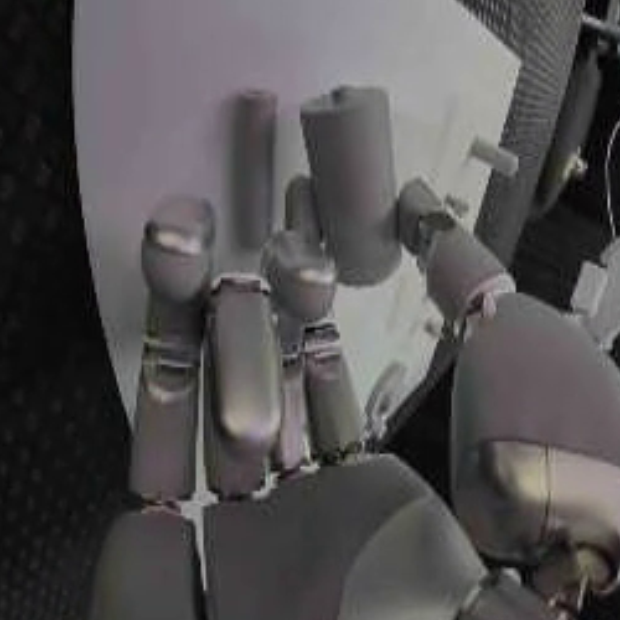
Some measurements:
- distance from camera to the thinner grey peg at column 256, row 142 in cm?
- 13.0 cm
- distance from camera to the point at column 531, row 132 in cm?
- 42.5 cm
- distance from camera to the point at column 398, row 1 in cm?
- 14.1 cm
- distance from camera to the point at column 474, row 28 in cm?
- 19.5 cm
